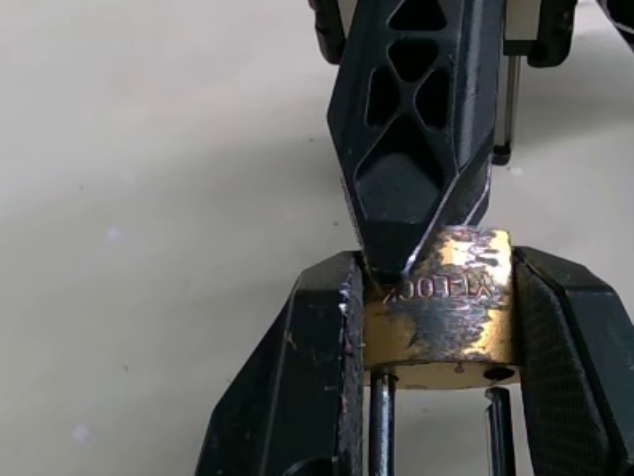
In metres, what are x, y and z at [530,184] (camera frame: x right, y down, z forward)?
(0.097, -0.024, 0.276)

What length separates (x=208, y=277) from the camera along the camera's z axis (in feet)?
0.853

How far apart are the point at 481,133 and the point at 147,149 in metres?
0.246

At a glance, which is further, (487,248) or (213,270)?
(213,270)

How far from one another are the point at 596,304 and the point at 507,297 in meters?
0.018

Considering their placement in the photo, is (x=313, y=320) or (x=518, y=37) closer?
(x=313, y=320)

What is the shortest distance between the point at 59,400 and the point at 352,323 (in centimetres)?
18.7

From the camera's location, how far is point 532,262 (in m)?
0.086

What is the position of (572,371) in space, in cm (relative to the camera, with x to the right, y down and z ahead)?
(2.8, 1.5, 6.6)

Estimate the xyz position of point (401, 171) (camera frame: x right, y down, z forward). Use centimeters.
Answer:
(1.3, -1.0, 9.6)

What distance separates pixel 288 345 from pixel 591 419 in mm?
33

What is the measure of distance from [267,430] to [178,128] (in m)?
0.280

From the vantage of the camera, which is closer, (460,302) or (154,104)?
(460,302)

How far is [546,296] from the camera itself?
3.04 inches

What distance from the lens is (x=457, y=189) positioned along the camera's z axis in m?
0.095

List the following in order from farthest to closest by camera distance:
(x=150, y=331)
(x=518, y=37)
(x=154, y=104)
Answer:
(x=154, y=104)
(x=150, y=331)
(x=518, y=37)

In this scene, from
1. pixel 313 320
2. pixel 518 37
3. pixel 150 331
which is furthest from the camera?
pixel 150 331

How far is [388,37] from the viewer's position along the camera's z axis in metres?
0.102

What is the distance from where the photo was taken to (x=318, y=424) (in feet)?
0.201

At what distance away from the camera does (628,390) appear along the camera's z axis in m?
0.061

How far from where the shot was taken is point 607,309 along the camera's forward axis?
0.071 m

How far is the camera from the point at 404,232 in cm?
9.3
